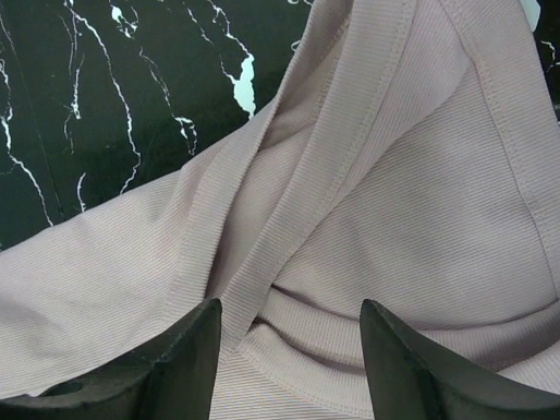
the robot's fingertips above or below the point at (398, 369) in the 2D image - Above.
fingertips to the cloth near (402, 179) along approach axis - 8.0 centimetres.
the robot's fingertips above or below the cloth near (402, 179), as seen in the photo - Below.
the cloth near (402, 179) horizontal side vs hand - Right.
